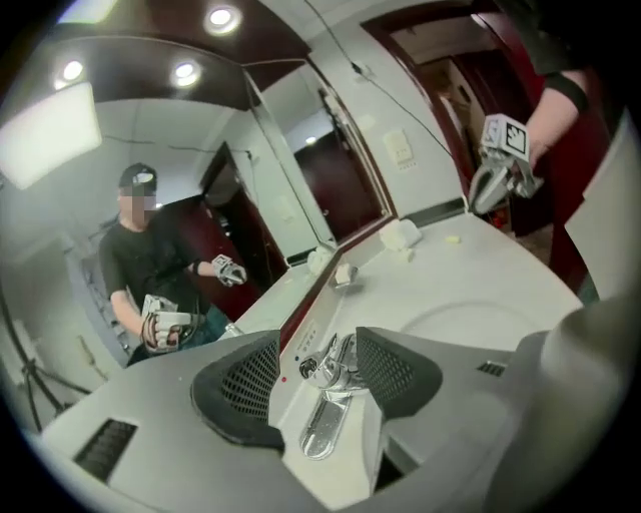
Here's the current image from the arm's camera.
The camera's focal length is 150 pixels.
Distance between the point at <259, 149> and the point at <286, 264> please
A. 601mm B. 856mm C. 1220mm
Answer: B
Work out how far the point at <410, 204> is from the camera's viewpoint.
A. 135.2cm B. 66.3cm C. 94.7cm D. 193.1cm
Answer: B
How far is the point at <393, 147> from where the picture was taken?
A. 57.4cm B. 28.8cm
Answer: A
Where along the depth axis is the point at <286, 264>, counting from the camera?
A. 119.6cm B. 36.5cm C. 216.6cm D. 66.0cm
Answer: A
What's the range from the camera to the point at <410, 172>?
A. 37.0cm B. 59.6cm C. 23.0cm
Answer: B
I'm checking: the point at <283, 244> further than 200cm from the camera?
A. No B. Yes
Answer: A
